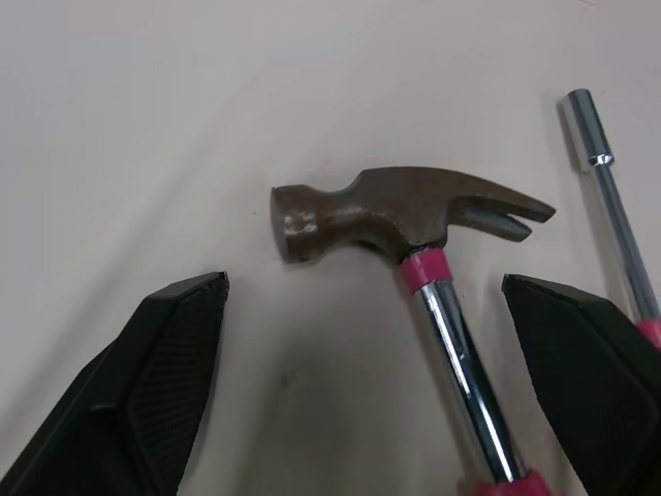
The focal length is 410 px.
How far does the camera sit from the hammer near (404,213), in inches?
4.2 in.
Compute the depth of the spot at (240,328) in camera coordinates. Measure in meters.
0.100 m.
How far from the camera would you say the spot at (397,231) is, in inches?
4.1 in.
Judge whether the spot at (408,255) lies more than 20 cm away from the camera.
Nope.
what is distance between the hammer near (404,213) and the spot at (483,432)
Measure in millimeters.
54 mm.
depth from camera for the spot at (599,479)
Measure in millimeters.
66 mm.
